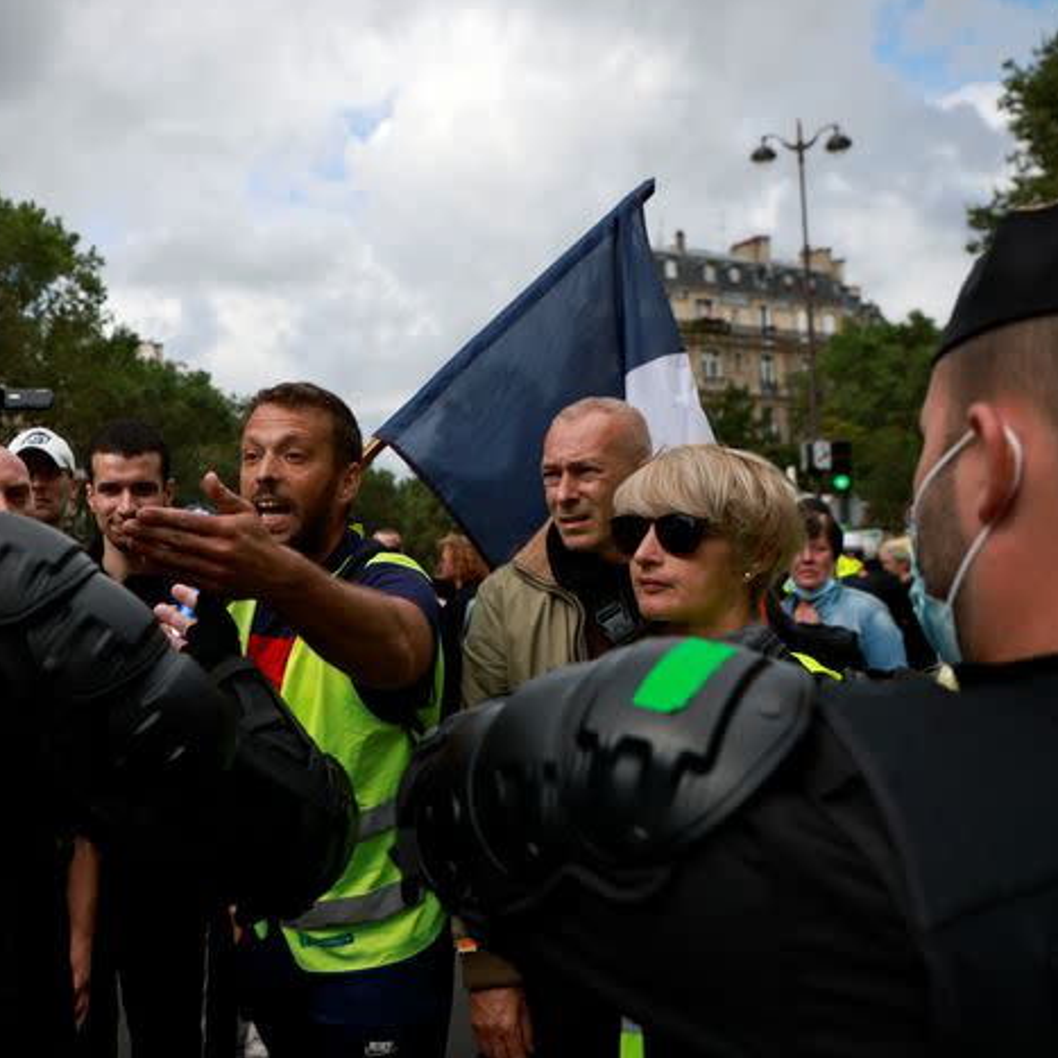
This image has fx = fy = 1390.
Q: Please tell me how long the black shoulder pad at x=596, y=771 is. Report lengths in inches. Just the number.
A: 8.9
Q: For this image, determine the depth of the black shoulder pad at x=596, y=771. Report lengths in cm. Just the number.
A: 70.6
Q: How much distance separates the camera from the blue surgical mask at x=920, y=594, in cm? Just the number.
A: 81.8
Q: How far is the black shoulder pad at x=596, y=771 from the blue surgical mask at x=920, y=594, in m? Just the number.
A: 0.253
